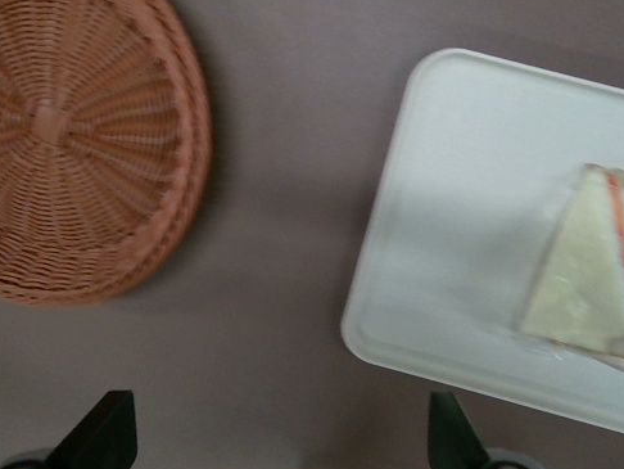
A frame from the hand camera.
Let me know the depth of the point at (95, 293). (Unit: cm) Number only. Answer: 40.6
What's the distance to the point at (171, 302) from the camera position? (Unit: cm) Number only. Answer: 46.1
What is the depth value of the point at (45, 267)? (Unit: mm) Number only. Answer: 433
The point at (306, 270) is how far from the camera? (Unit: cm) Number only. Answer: 43.4
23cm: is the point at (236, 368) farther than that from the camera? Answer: Yep.
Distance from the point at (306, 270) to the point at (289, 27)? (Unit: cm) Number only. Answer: 19.7
